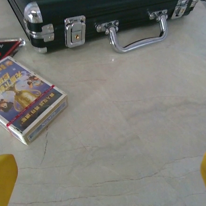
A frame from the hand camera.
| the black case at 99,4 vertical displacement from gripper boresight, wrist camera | up 2.8 inches |
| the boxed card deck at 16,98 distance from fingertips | 5.0 inches |
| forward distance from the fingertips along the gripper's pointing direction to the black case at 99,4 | 7.2 inches |
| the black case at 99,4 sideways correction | left 0.4 inches |
